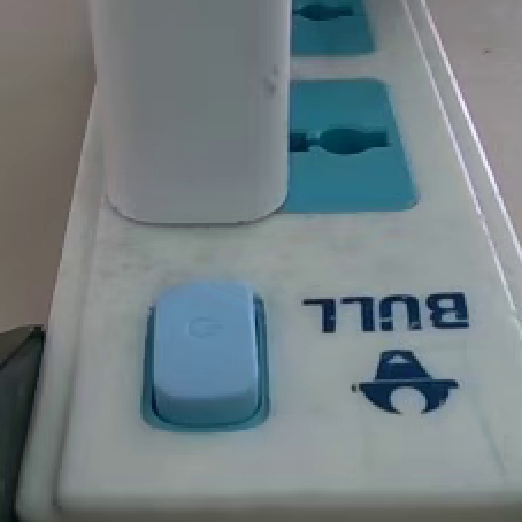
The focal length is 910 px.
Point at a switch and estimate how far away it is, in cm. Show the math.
Location: (208, 357)
Endpoints: (146, 355), (265, 355)
Size in pixels = 265 − 146 = 119 px
Actual size ≈ 1.2 cm
Depth = focal length × actual size ÷ size in pixels = 910 × 1.2 ÷ 119 = 9.2 cm
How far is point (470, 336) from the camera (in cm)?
10.0
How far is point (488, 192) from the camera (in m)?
0.121
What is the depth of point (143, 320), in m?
0.103
